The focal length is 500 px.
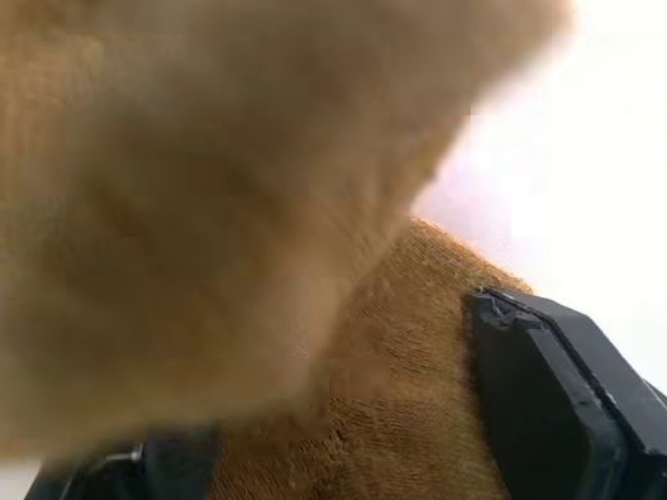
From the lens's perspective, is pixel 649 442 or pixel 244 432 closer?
pixel 649 442

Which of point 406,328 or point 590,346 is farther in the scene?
point 406,328

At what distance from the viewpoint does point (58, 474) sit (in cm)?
5.9

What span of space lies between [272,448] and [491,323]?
0.147ft

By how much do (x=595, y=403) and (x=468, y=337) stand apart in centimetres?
3.3

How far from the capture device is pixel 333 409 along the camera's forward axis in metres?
0.09

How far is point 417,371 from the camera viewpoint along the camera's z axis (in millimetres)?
93

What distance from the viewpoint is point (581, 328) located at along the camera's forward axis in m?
0.08

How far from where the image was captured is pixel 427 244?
103 millimetres

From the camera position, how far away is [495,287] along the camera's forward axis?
0.10 m

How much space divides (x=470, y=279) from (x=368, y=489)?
0.04 meters

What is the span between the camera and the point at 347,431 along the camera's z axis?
0.09m

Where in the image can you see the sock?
(195, 181)

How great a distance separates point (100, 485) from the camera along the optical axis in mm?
58

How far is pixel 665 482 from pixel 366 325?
2.04 inches

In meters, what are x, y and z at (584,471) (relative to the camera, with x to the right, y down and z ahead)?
(0.031, 0.027, 0.062)

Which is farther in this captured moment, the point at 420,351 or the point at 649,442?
the point at 420,351

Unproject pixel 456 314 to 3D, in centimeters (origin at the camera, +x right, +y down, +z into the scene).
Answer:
(2.4, 1.3, 9.9)
